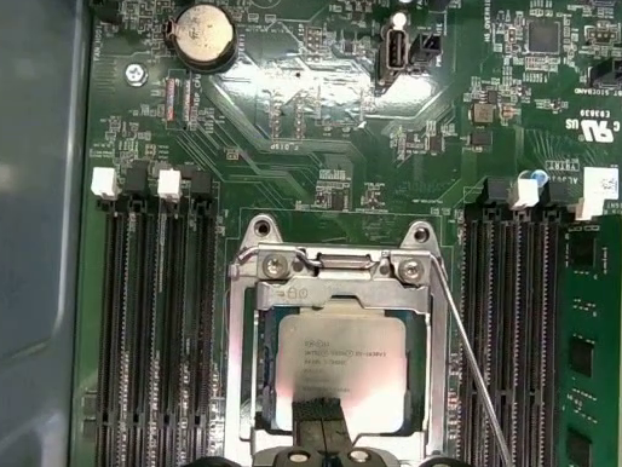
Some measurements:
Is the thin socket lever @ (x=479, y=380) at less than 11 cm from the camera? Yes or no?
no
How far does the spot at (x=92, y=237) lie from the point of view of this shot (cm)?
16.0 cm
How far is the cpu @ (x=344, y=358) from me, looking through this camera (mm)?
160 mm
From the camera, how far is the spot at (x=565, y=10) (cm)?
17.8 cm
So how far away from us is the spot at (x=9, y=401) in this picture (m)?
0.126 m
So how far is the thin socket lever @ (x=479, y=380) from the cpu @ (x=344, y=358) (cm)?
4.9 cm
